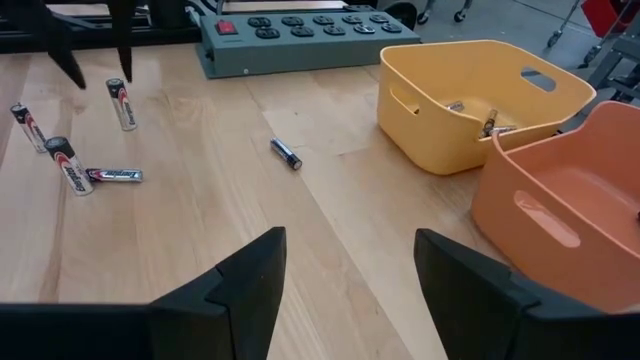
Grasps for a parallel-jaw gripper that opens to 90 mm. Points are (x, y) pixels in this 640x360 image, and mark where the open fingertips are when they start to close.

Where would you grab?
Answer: [[65, 189], [81, 160]]

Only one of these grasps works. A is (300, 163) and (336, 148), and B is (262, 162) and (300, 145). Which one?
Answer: B

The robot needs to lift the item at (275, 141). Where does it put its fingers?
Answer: [[270, 160], [297, 149]]

